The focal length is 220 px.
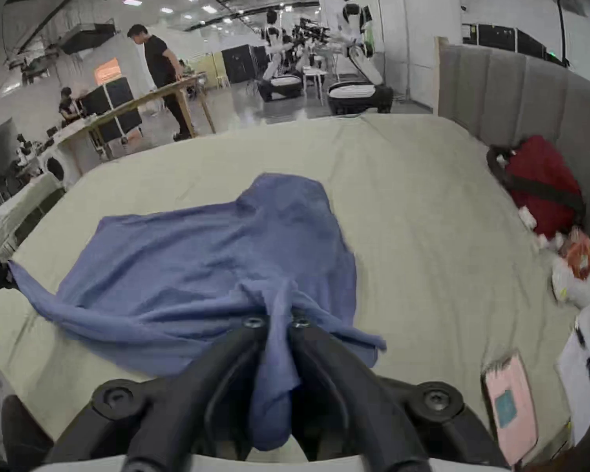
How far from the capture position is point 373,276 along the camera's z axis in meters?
0.314

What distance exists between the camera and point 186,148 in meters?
0.834

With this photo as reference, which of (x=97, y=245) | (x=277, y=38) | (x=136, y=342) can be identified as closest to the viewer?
(x=136, y=342)

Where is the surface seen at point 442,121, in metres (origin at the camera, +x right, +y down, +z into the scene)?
(0.632, -0.460, 0.726)

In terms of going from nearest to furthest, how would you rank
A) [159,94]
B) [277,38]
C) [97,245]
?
[97,245] → [159,94] → [277,38]

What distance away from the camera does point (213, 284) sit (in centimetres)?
32.3

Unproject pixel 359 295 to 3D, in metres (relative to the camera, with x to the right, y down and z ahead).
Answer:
(0.089, 0.083, 0.297)

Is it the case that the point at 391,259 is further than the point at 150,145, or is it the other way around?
the point at 150,145

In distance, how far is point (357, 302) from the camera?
288mm

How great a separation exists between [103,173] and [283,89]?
302.8cm

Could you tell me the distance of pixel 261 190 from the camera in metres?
0.442

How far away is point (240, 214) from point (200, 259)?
4.89 inches

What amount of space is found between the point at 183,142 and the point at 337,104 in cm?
174.2

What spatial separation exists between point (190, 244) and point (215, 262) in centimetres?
8.6

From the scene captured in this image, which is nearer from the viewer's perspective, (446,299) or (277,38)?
(446,299)

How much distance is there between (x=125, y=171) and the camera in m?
0.788

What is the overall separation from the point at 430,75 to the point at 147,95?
9.791 feet

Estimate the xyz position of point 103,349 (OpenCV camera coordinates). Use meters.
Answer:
(-0.260, 0.168, 0.207)

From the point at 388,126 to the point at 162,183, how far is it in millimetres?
829

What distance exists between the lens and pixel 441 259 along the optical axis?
1.022ft

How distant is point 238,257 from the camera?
0.351 meters

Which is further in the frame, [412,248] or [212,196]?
[212,196]

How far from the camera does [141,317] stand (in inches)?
10.20
